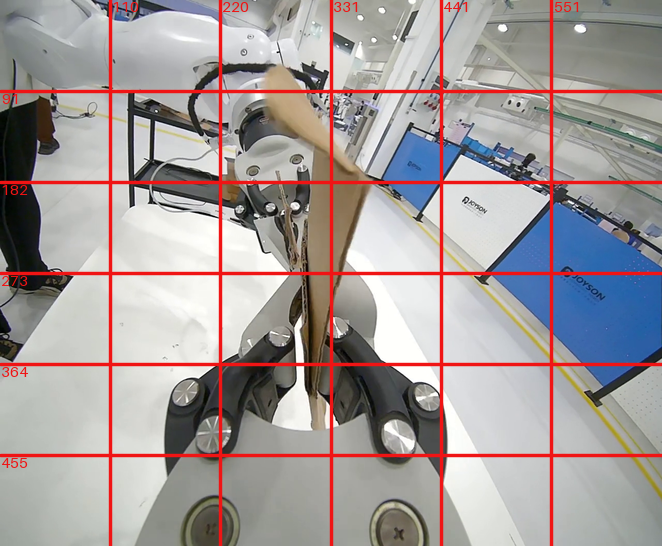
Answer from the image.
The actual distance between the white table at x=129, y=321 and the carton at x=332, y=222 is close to 0.37 m.
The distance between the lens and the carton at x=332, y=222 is 0.07 m.
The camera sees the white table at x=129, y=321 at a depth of 0.33 m.
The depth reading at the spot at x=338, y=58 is 4.69 m.
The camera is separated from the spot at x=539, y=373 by 1.77 m.
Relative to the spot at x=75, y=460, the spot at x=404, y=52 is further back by 3.07 m.
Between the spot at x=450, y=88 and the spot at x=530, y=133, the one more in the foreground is the spot at x=450, y=88.
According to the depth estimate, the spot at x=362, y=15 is 4.36 m from the camera.
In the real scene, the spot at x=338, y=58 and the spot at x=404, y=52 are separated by 1.97 m, point to point.
